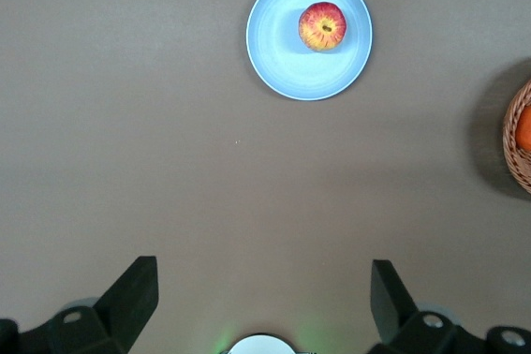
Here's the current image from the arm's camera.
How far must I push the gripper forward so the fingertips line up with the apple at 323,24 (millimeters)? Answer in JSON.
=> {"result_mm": 389}
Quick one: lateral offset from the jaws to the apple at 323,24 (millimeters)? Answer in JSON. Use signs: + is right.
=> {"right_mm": 62}
